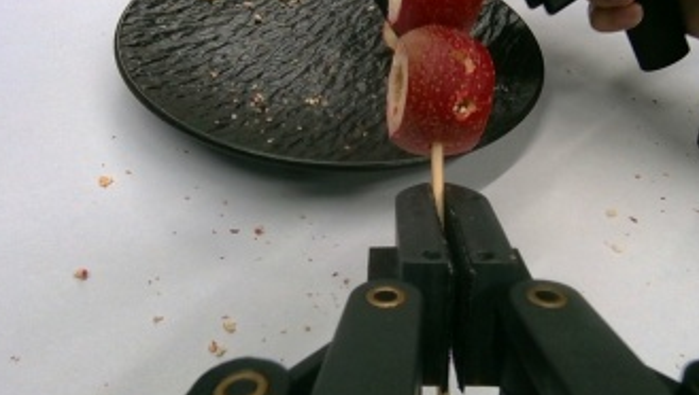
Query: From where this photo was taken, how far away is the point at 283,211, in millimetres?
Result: 182
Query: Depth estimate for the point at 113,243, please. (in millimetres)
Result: 169
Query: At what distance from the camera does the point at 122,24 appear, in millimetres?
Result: 222
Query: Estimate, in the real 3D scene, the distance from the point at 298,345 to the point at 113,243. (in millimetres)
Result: 77
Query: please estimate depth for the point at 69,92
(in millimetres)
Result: 223
